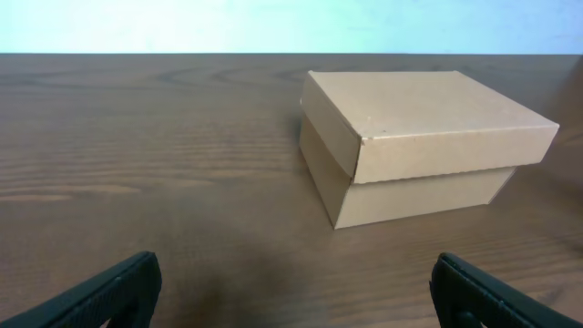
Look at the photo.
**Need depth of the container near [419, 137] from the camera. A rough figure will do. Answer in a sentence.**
The distance between the lens and the container near [419, 137] is 23 centimeters.

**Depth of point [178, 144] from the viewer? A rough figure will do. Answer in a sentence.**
In this image, the depth of point [178, 144] is roughly 36 centimeters.

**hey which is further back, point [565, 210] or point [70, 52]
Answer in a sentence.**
Between point [565, 210] and point [70, 52], the greater distance from the camera belongs to point [70, 52].

